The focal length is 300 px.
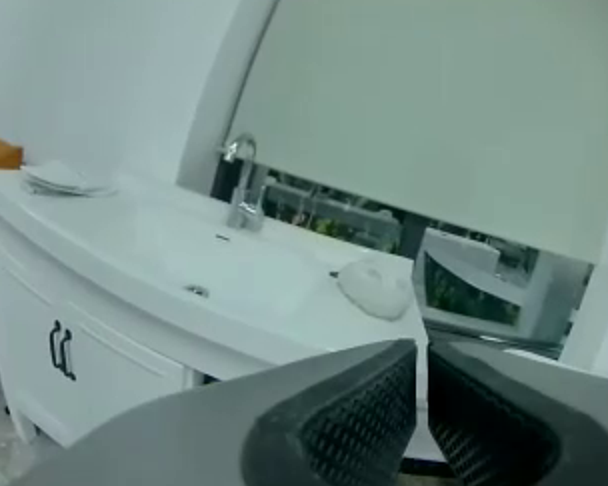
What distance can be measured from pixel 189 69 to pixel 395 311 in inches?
35.92

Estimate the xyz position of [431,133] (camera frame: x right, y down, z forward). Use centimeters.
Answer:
(40.3, -36.4, 88.4)

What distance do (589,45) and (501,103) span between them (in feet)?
1.626

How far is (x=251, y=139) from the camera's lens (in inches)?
29.01

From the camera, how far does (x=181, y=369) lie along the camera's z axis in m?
0.512

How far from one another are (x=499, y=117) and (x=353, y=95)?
1.694 ft

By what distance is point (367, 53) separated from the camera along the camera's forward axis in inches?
34.84

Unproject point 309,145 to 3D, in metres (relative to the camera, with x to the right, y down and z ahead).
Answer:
(0.006, -0.326, 1.000)

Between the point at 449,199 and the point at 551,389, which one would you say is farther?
the point at 449,199

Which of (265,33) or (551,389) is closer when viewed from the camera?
(551,389)

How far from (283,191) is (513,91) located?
1.240 metres

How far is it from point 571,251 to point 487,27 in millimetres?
917

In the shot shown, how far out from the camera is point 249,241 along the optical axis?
0.825 meters

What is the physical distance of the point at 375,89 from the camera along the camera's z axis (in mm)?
903

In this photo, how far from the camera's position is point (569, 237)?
32.22 inches

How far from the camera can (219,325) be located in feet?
1.401

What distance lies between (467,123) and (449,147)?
10.8cm

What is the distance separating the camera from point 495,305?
4.769 feet

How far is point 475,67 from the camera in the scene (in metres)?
0.792

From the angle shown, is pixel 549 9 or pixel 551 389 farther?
pixel 549 9

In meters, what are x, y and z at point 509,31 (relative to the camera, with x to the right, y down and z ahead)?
(0.672, -0.758, 0.724)
